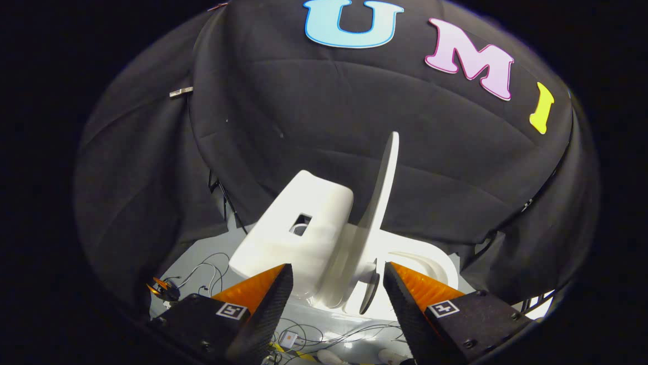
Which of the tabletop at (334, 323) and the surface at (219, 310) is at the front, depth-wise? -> The surface at (219, 310).
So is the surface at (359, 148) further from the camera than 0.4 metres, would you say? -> Yep.
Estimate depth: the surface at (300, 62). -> About 0.492 metres.
